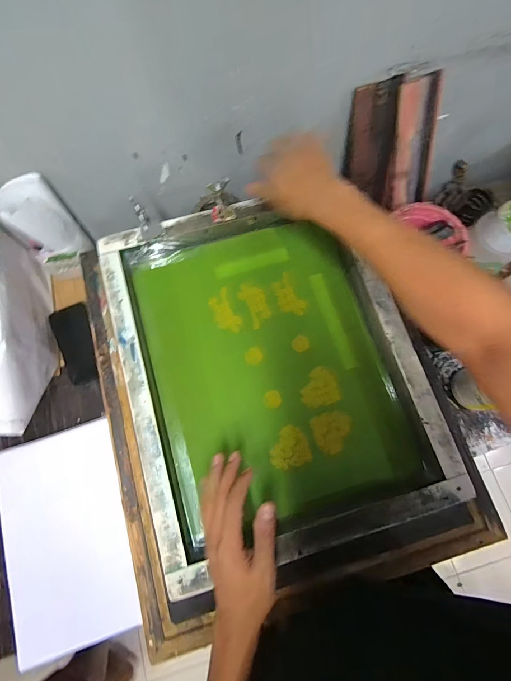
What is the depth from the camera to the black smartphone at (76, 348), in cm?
65.9
